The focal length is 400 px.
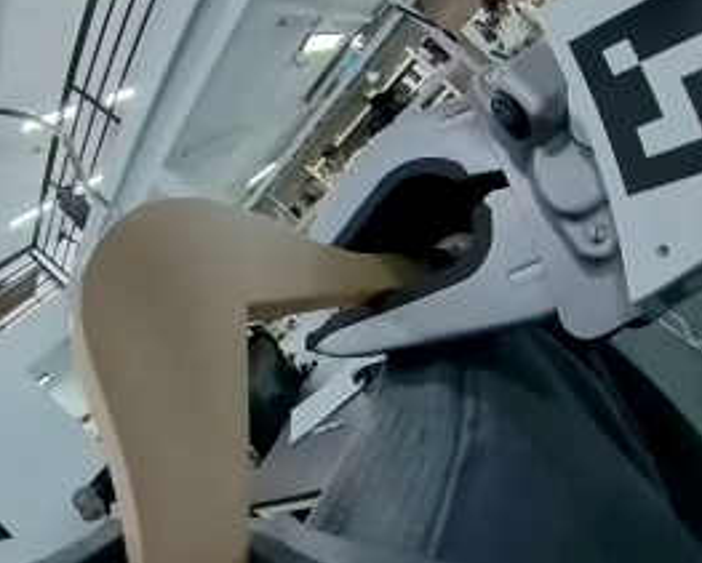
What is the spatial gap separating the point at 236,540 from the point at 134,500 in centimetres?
2.7

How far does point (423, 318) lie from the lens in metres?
0.16

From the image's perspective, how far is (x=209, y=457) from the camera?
0.292ft

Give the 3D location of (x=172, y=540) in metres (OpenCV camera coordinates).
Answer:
(-0.037, 0.061, 0.076)

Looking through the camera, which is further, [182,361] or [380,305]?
[380,305]

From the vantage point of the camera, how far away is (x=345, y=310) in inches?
7.03

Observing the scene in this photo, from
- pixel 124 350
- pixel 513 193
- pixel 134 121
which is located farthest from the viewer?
pixel 134 121

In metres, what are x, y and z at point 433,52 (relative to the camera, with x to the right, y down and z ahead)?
(0.621, -1.478, 2.680)

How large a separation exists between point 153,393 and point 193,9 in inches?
132.94

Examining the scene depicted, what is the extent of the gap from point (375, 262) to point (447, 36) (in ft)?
9.03

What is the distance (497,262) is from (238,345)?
0.326 ft

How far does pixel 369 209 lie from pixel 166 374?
12.1 cm

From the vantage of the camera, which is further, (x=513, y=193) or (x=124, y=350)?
(x=513, y=193)

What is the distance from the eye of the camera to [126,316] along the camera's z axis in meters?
0.09

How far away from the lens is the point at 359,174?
0.19 metres

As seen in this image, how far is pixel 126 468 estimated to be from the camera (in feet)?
0.25

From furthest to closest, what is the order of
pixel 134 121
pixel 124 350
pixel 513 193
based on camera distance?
pixel 134 121
pixel 513 193
pixel 124 350

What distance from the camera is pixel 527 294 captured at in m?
0.15

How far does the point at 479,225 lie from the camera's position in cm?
16.1

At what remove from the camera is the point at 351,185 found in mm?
190

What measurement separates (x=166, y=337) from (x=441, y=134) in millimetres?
130

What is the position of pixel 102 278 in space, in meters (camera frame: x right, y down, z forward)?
(-0.063, -0.002, 0.090)
